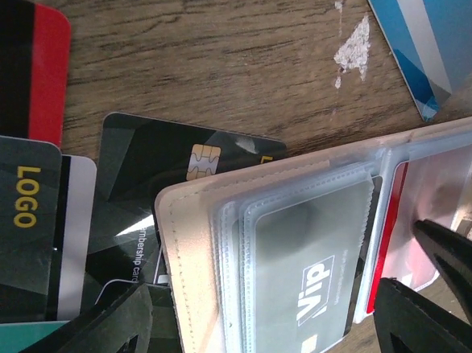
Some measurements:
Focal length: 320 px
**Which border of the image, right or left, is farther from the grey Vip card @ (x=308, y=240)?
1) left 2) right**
1)

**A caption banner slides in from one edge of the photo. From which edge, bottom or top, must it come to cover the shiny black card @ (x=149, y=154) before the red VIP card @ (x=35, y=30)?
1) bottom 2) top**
1)

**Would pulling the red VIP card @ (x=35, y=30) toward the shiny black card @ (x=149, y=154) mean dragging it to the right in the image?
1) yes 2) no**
1)

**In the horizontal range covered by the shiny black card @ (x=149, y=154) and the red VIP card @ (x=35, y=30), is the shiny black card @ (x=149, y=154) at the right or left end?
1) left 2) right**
2)

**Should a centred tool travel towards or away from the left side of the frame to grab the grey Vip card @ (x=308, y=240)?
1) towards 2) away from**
2)

